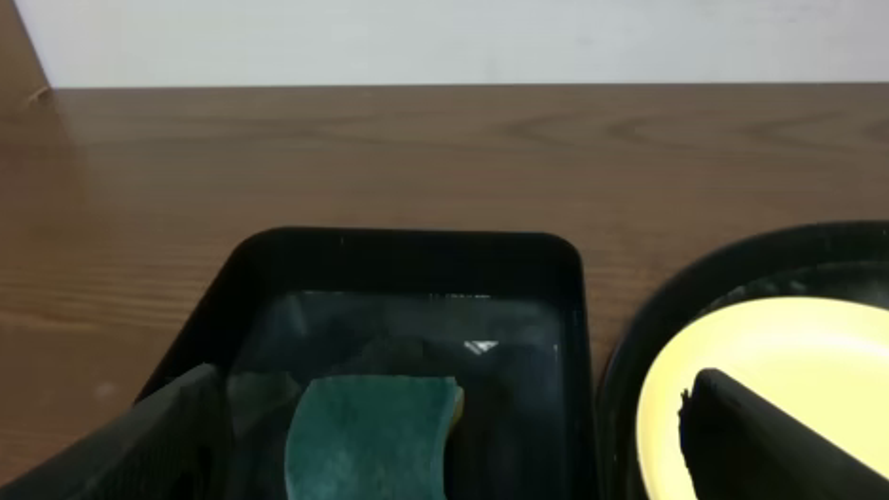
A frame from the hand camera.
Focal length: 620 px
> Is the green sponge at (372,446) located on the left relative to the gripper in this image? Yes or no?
Yes.
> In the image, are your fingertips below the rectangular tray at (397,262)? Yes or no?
Yes.
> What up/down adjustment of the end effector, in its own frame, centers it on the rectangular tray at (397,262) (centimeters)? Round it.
12 cm down.
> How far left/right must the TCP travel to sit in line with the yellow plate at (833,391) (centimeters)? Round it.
17 cm right.
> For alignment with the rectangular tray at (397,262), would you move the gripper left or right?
Left.
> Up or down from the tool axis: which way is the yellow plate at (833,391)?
Down.
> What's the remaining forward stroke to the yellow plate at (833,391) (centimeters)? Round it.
14 cm.
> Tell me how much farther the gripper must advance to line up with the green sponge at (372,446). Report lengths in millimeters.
101 mm.
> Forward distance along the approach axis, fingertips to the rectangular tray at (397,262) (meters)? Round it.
0.22 m.
